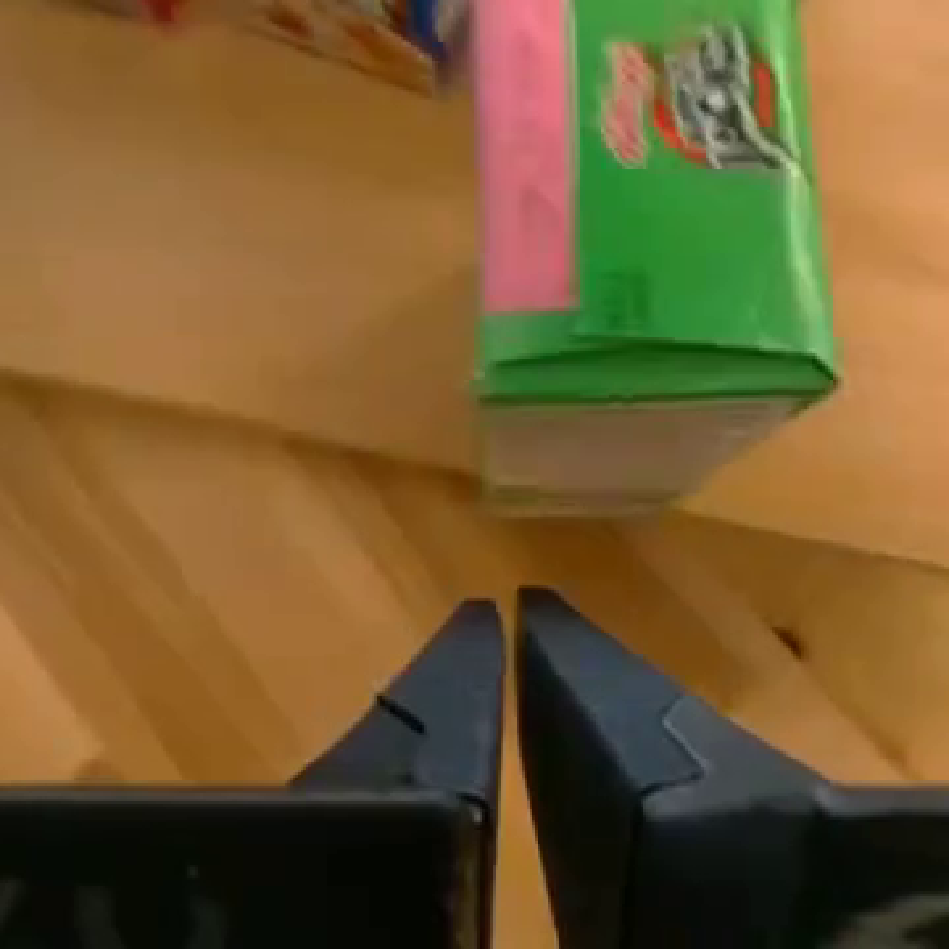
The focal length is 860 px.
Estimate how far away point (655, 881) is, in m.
0.06
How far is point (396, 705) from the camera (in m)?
0.07
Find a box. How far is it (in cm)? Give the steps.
Position in the image: (655, 354)
Edge pixels: (483, 255), (821, 255)
Apparent span = 821 − 483 = 338 px
True span ≈ 4.5 cm
Distance = focal length × true span / apparent span = 860 × 4.5 / 338 = 11.4 cm
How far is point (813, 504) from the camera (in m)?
0.22
